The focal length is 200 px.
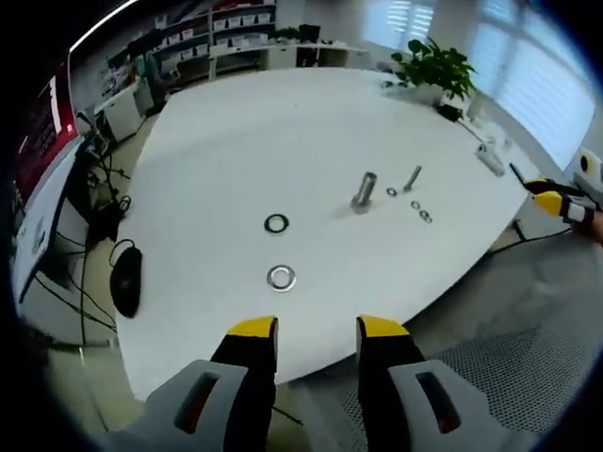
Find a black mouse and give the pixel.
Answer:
[125,279]

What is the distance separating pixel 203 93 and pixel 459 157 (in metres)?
0.983

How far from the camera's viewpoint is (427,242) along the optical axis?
288mm

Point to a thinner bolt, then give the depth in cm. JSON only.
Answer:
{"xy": [412, 177], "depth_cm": 31.9}

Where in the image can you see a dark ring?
(276, 223)

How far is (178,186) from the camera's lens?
1.021 ft

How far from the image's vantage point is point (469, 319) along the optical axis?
0.723ft

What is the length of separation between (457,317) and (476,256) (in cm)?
13.1

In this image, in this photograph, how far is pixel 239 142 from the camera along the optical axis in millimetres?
388

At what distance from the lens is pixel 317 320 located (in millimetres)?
219

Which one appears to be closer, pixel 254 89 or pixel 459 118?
pixel 254 89

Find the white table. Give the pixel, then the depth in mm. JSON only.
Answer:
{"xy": [236, 141], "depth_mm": 389}

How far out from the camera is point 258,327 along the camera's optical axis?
0.090m

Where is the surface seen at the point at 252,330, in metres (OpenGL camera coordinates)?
(-0.031, -0.050, -0.086)

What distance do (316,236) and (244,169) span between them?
188 mm

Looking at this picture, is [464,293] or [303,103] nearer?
[464,293]

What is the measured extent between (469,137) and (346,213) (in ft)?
2.545

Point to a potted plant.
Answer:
(435, 68)

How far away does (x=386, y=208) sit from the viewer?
0.317 m

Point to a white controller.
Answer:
(490, 155)

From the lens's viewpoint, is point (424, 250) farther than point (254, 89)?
No

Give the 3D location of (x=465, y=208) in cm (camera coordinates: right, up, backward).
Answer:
(33.0, 4.7, -34.3)

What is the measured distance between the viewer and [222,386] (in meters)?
0.046
